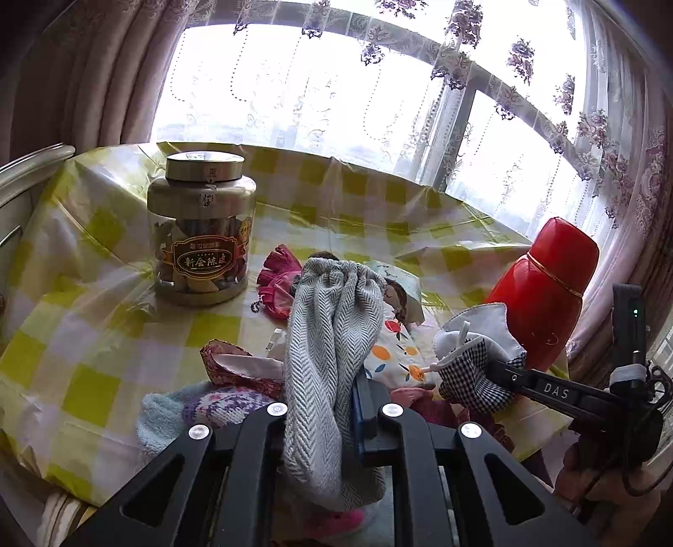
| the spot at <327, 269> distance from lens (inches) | 5.4 |
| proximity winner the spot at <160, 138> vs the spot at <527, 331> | spot at <527, 331> |
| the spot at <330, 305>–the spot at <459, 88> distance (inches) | 27.7 |
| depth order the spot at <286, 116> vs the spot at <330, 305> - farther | spot at <286, 116> |
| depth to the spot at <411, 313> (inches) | 13.3 |
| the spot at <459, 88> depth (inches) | 17.9 |
